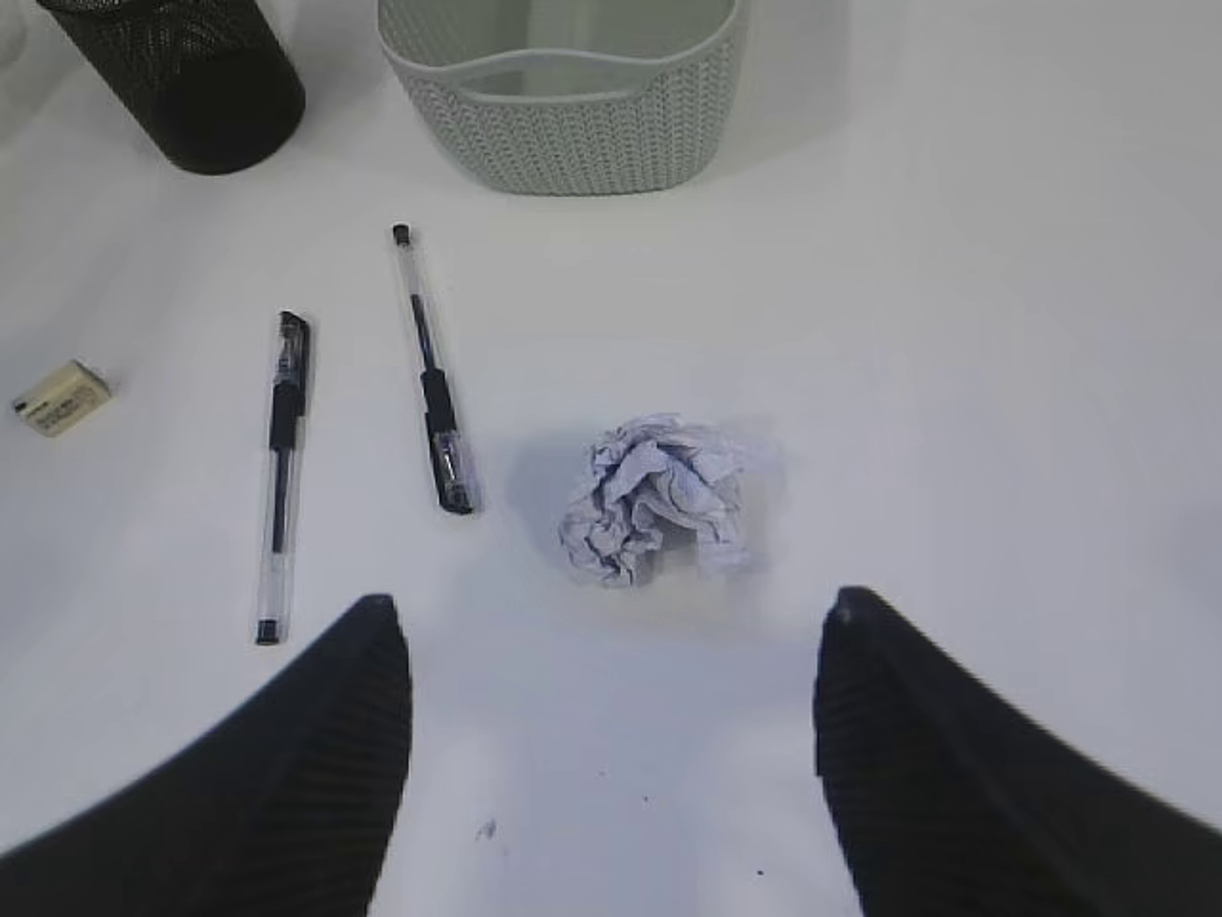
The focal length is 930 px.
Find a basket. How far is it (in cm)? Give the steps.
Position in the image: (562, 113)
Edges: (409, 98), (732, 98)
Size in the image = 732 - 409 = 323 px
Physical size ~ 13.3 cm
Distance = focal length * physical size / size in the image = 930 * 13.3 / 323 = 38.3 cm
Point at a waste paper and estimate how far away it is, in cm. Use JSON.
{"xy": [655, 497], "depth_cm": 33.2}
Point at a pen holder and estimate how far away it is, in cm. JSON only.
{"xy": [184, 75], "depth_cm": 42.8}
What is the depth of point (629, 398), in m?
0.393
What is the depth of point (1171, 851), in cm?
6.5
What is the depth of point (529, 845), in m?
0.326
